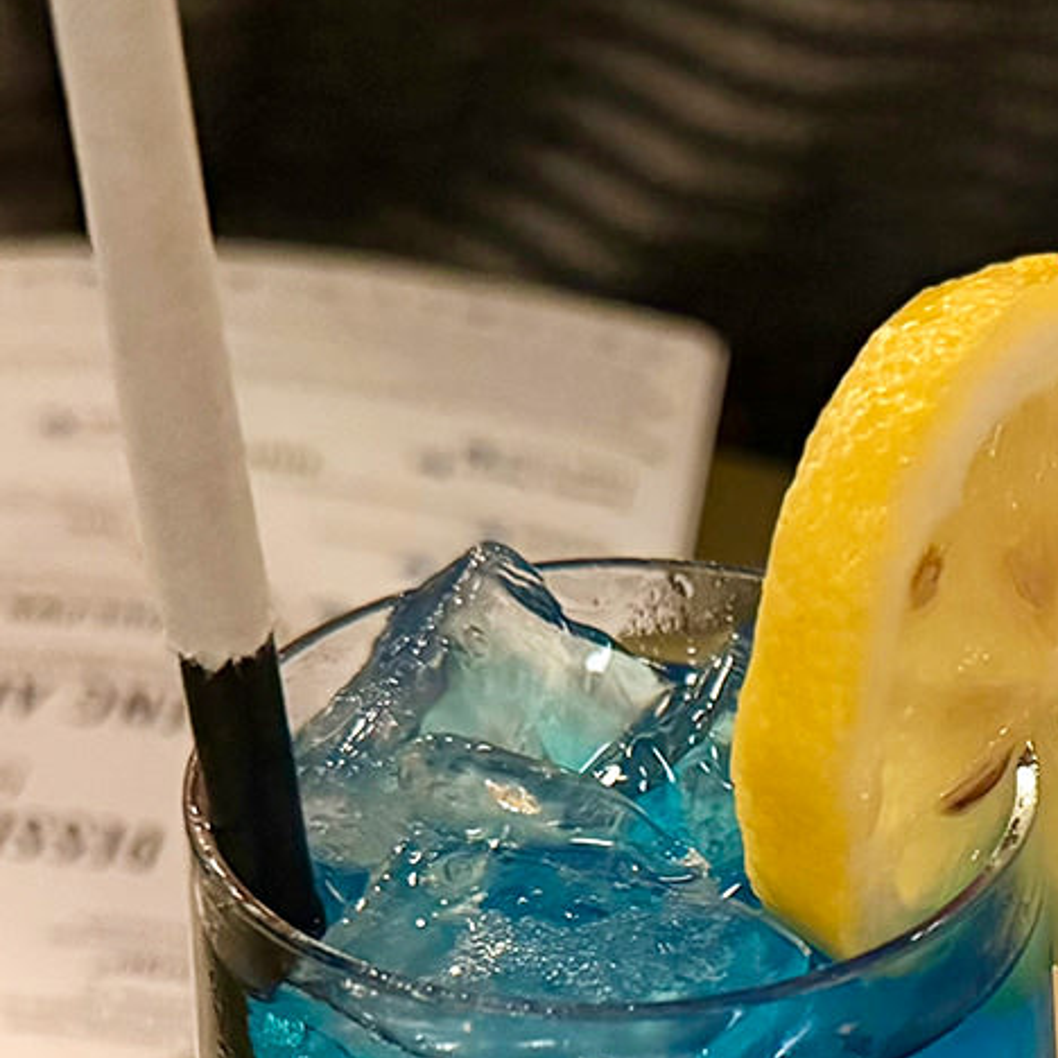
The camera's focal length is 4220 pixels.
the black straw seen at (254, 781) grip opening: 0.3 inches
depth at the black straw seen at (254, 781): 12.8 inches
